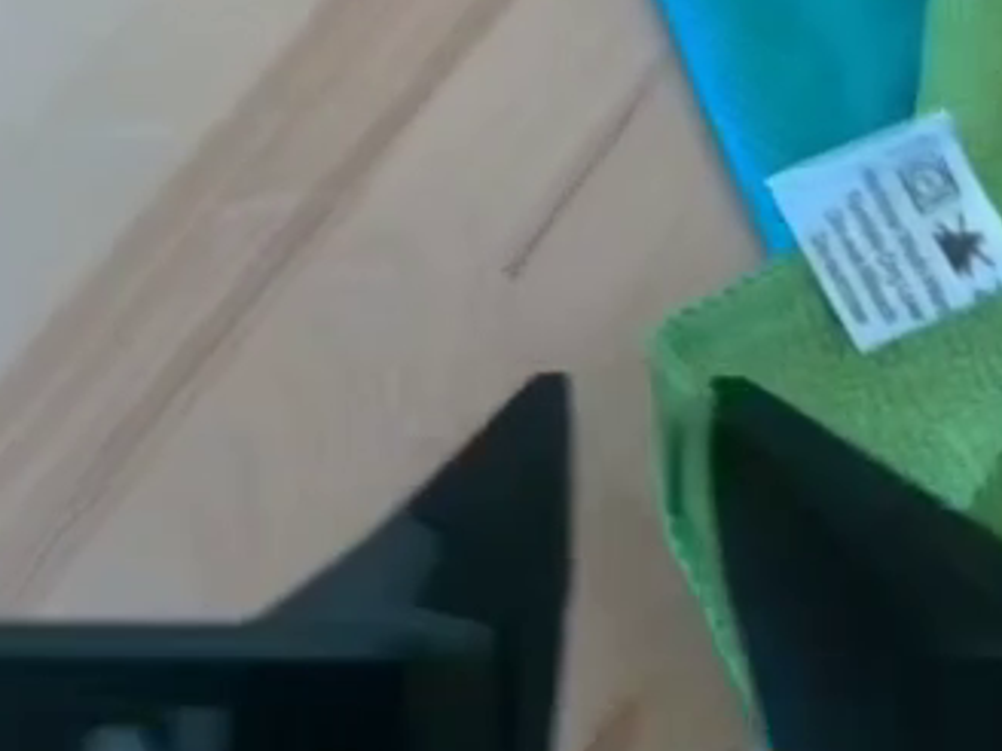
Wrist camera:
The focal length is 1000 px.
[INFO] width of the white care tag at <899, 230> in scene (inches): 1.0
